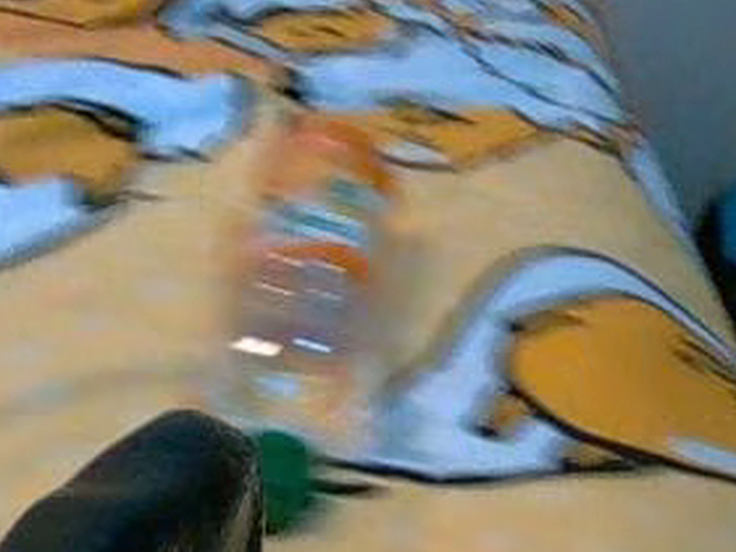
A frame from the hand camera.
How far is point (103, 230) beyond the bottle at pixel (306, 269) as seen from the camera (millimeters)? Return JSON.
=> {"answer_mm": 80}
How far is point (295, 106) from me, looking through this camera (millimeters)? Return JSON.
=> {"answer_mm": 585}
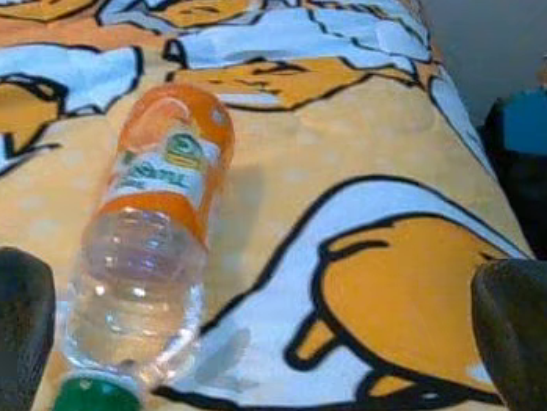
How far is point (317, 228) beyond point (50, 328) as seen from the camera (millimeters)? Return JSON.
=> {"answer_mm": 202}
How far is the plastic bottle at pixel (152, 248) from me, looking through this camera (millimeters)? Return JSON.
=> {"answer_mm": 243}
